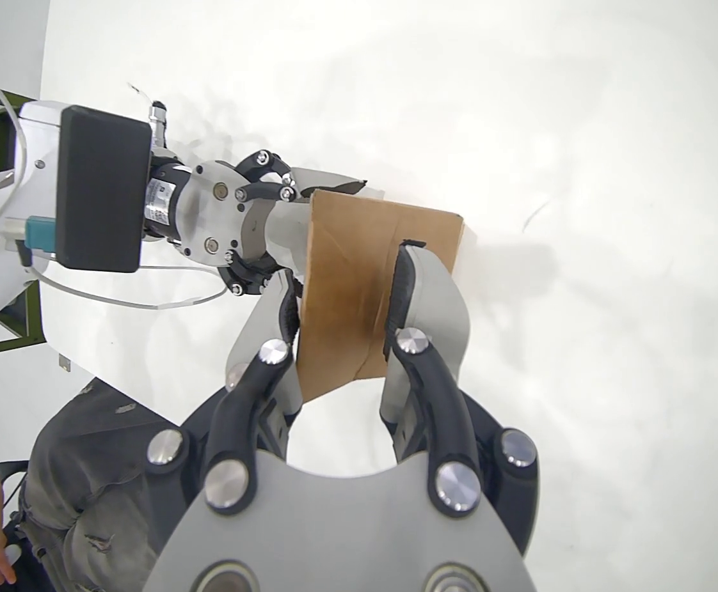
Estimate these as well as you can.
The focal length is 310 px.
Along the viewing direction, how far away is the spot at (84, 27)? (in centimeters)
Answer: The z-distance from the camera to the spot at (84, 27) is 32.9 cm.
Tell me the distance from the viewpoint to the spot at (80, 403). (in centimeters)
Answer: Looking through the camera, the spot at (80, 403) is about 49.2 cm away.
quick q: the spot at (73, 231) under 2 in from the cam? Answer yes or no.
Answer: no
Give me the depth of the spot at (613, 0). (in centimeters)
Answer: The spot at (613, 0) lies at roughly 16.3 cm from the camera.
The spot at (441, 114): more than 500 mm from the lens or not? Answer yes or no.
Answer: no
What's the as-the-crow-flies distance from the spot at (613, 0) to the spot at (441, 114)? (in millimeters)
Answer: The spot at (613, 0) and the spot at (441, 114) sit about 125 mm from each other.
